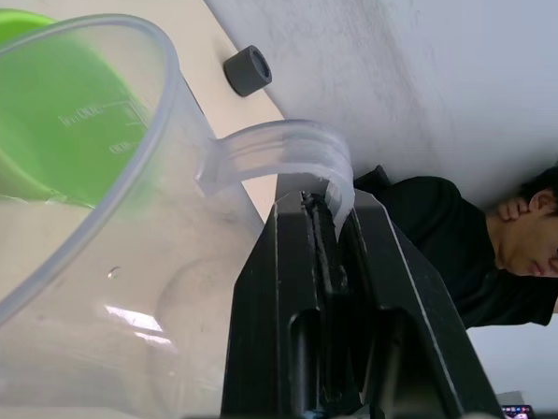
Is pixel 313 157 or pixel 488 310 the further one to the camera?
pixel 488 310

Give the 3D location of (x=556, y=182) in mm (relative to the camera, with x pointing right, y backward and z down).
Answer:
(591, -766, -57)

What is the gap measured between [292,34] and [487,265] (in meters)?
0.668

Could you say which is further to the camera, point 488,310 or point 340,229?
point 488,310

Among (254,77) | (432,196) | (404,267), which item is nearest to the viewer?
(404,267)

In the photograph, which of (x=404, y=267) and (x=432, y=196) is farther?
(x=432, y=196)

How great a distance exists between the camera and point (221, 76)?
48.9cm

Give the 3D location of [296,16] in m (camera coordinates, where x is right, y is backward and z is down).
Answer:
(0.027, -0.549, -0.291)

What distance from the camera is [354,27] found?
0.556 meters

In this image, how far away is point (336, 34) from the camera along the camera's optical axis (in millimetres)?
566

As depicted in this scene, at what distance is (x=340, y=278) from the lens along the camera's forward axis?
0.064m

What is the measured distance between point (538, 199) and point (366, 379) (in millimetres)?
905

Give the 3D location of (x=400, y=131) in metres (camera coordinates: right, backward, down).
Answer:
(0.239, -0.720, -0.154)

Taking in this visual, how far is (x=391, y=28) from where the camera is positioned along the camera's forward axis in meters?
0.552

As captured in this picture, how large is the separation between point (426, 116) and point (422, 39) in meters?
0.163

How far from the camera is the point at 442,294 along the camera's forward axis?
0.061 metres

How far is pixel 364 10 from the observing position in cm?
53.5

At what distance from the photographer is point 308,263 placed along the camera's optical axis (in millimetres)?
62

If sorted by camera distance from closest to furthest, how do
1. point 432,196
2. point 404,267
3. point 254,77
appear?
point 404,267 → point 254,77 → point 432,196

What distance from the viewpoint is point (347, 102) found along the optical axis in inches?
26.13

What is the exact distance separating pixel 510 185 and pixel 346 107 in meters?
0.488

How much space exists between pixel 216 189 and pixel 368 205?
3.3 centimetres

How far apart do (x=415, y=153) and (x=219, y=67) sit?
474 millimetres
